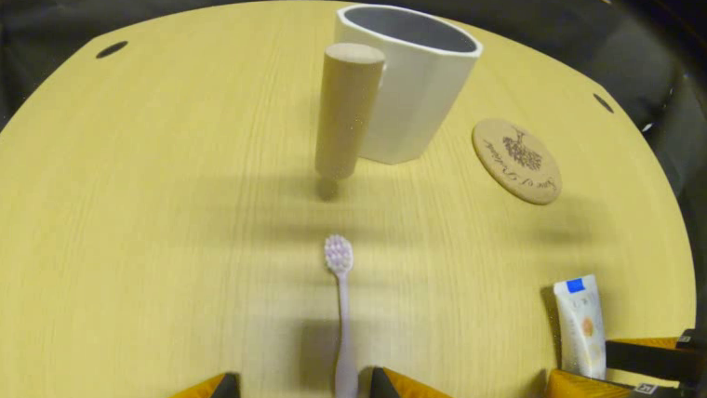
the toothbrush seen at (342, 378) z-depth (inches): 4.8
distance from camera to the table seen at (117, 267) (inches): 5.3
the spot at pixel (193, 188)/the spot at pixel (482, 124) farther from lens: spot at pixel (482, 124)
